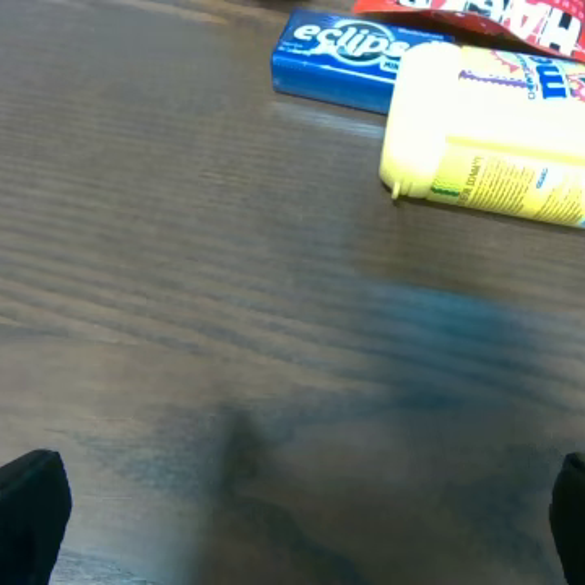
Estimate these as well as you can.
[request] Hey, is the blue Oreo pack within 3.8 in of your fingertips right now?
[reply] no
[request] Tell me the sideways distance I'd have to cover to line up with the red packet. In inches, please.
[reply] right: 4.4
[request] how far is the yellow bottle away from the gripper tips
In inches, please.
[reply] 5.4
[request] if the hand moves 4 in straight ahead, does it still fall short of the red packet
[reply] yes
